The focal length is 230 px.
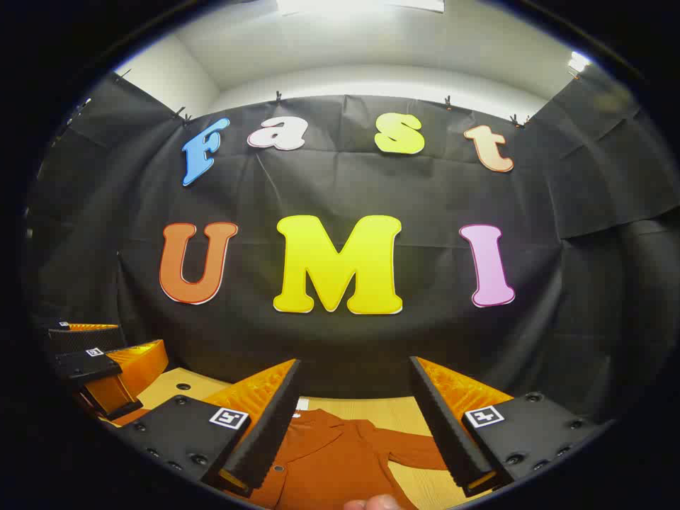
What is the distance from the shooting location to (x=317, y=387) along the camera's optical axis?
60.2 centimetres

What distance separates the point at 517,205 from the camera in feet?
2.09

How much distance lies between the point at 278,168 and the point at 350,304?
1.822 ft

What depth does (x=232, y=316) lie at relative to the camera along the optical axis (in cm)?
60.3

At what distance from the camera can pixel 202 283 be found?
62.1cm

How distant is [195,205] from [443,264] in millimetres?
862

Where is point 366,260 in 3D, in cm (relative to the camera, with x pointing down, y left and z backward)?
(1.7, -7.3, -61.8)

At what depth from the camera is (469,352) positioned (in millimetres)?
572

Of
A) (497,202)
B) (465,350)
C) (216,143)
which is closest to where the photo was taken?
(465,350)

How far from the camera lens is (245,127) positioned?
30.11 inches

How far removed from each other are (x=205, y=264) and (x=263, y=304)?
9.74 inches

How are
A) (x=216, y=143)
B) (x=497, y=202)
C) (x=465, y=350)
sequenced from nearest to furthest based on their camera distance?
(x=465, y=350), (x=497, y=202), (x=216, y=143)

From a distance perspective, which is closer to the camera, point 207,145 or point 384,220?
point 384,220

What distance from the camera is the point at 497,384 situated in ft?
1.80

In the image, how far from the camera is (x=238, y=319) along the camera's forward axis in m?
0.60

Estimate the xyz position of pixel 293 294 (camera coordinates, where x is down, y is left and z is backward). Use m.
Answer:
(0.123, 0.130, -0.612)

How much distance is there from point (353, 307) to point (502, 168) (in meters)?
0.85

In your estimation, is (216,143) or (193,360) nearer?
(193,360)

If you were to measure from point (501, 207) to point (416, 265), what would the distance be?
0.43 m

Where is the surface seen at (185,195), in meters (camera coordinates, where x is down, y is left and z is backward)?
(-0.264, 0.603, -0.698)

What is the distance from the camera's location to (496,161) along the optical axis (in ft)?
2.28

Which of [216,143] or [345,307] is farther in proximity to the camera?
[216,143]

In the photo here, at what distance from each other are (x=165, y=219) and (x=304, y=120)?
2.331ft
